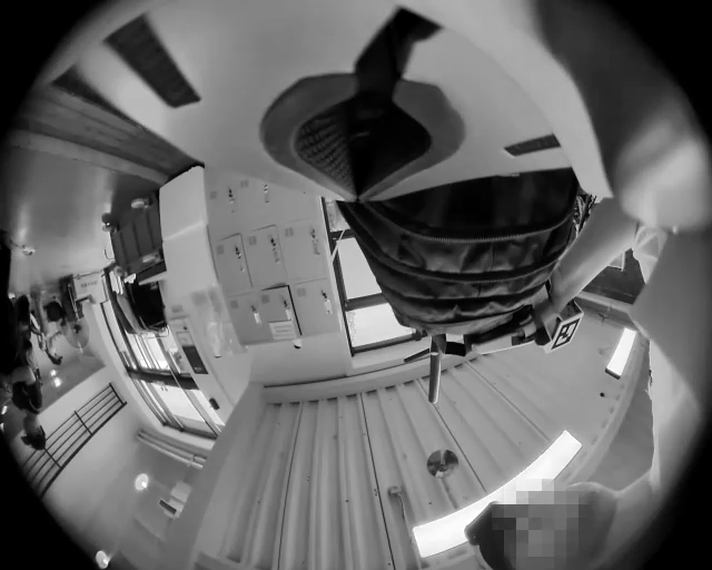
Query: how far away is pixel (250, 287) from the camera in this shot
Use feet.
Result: It's about 3.8 feet away.
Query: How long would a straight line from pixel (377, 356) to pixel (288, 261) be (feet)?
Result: Looks like 5.3 feet.
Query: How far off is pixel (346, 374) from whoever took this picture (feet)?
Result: 6.3 feet from the camera.
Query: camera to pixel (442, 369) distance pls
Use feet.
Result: Roughly 6.2 feet from the viewpoint.
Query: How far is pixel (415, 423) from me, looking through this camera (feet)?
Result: That's 4.3 feet.
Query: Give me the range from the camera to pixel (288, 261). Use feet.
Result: I'd estimate 3.8 feet.
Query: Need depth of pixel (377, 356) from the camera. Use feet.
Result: 6.7 feet or so.
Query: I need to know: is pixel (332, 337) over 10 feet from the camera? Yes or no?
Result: No
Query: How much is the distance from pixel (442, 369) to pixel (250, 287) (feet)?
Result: Roughly 7.6 feet.
